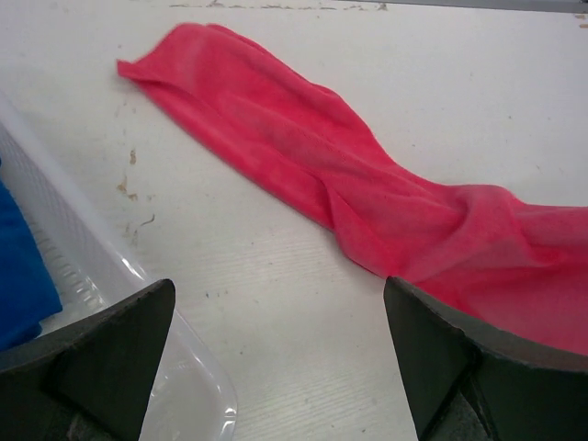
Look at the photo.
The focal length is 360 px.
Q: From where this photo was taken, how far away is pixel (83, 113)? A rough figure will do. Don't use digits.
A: Thirty-five centimetres
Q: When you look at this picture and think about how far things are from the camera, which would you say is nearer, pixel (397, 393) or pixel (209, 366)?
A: Pixel (209, 366)
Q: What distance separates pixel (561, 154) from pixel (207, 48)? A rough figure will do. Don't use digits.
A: Fifty-one centimetres
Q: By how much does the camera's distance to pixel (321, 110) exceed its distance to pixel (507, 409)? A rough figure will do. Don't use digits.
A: Thirty-five centimetres
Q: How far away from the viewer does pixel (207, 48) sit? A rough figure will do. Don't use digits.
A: Thirty-eight centimetres
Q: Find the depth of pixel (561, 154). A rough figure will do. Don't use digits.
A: Fifty-two centimetres
